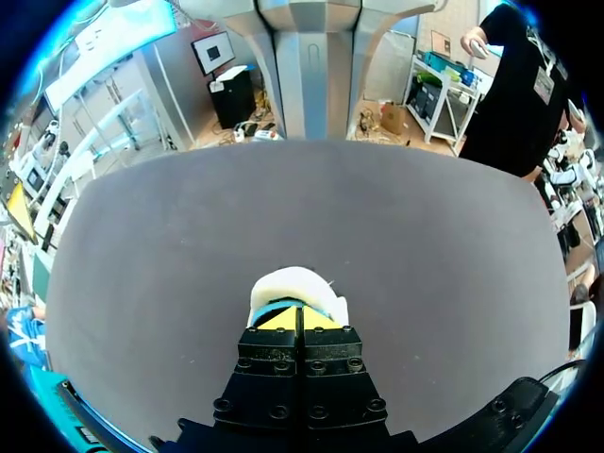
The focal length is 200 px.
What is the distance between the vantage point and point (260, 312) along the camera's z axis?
0.346 ft

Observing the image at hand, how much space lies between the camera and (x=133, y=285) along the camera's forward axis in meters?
0.227

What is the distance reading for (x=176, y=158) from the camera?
0.368 metres

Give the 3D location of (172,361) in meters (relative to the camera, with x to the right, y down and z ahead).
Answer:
(-0.164, 0.167, 0.174)

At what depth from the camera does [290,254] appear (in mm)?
242

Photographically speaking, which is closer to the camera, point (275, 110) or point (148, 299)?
point (148, 299)

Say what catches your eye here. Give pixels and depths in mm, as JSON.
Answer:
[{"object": "shoe", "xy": [287, 283], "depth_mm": 107}]

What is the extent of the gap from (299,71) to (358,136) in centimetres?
127.5

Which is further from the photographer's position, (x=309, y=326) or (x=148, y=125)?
(x=148, y=125)

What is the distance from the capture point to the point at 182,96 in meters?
1.184

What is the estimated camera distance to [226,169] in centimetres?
32.7

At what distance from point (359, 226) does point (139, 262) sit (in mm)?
347

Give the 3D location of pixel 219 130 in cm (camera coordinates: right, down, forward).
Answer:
(-83.7, -103.8, 175.8)

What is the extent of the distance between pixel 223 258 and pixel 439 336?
29.2cm

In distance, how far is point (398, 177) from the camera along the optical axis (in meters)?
0.295

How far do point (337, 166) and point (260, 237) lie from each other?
17.0 centimetres

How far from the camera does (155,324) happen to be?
199mm

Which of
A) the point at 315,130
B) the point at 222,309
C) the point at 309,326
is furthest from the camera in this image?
the point at 315,130
